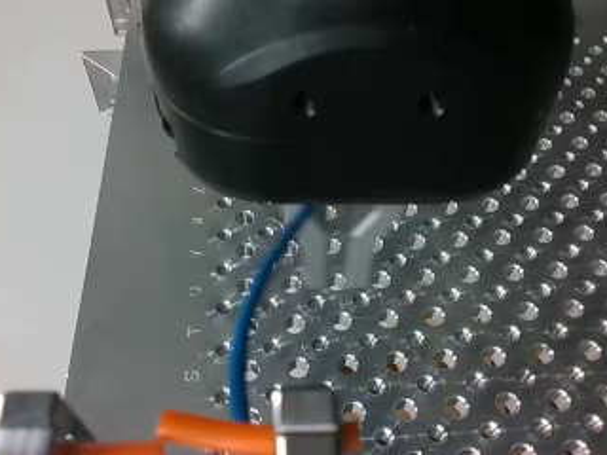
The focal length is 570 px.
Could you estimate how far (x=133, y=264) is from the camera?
26.2 cm

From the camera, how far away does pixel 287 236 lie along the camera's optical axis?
267 millimetres

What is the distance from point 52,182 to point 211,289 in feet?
0.396

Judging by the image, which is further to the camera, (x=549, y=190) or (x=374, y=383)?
(x=549, y=190)

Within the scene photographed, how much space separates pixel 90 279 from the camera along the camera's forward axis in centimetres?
25.7

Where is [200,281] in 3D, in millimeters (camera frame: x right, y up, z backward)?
(-46, -24, -257)

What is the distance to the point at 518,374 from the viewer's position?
0.761 ft

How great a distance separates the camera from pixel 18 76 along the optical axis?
0.372 metres

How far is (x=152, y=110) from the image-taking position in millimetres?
327

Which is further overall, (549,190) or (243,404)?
(549,190)

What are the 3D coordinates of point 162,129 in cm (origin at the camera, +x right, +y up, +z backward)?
(-7.8, 5.4, -31.8)

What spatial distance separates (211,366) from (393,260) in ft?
0.314

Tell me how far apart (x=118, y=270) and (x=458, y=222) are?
0.161 m

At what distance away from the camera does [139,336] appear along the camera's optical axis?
240 millimetres

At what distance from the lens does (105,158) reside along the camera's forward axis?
323mm

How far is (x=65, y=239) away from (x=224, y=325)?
0.326 feet

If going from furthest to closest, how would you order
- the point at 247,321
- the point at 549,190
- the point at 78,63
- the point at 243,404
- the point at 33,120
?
the point at 78,63
the point at 33,120
the point at 549,190
the point at 247,321
the point at 243,404

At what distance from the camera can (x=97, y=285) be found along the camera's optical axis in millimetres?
255

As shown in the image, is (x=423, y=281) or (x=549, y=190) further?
(x=549, y=190)

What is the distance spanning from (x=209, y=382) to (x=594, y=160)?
0.747 ft

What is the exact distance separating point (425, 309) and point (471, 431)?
54mm

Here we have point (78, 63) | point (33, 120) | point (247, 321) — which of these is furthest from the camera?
point (78, 63)

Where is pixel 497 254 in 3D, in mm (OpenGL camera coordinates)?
(90, -13, -268)
